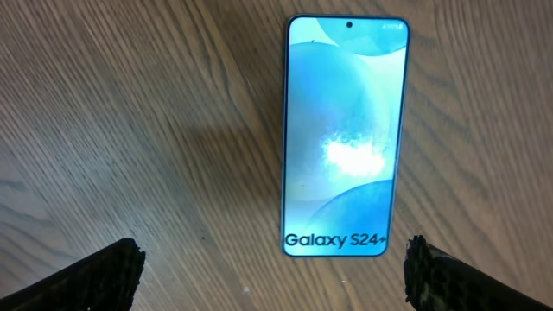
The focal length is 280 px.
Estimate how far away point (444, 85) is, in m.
0.187
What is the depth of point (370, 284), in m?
0.213
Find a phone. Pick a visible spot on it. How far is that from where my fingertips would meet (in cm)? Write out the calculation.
Where the fingertips would meet: at (274, 255), depth ≈ 9.5 cm
Phone: at (346, 50), depth ≈ 16.9 cm
Ahead = object depth - fingertip depth = 16.9 - 9.5 = 7.4 cm
Right of the fingertips ≈ 4.3 cm
Down from the fingertips ≈ -9.8 cm
Distance = sqrt(ahead^2 + right^2 + down^2) = sqrt(7.4^2 + 4.3^2 + (-9.8)^2) = 13.0 cm
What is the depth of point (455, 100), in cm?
18.9
